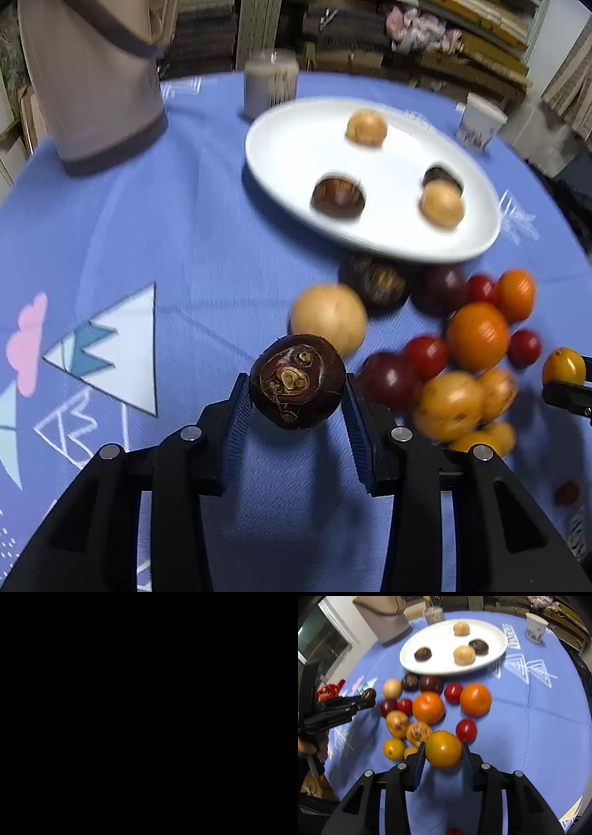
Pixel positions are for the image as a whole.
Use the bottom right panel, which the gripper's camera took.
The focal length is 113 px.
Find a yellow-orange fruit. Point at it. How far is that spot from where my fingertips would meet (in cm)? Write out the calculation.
Where the fingertips would meet: pixel (444, 748), depth ≈ 12.9 cm
Yellow-orange fruit: pixel (444, 752), depth ≈ 9.4 cm
Forward = object depth - fingertip depth = 9.4 - 12.9 = -3.5 cm
Right of the fingertips ≈ 0.0 cm
Down from the fingertips ≈ -0.6 cm
Straight-line distance = √(forward² + right² + down²) = √((-3.5)² + 0.0² + (-0.6)²) = 3.6 cm
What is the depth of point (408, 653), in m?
0.252
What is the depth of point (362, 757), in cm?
19.3
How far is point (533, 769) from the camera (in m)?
0.112
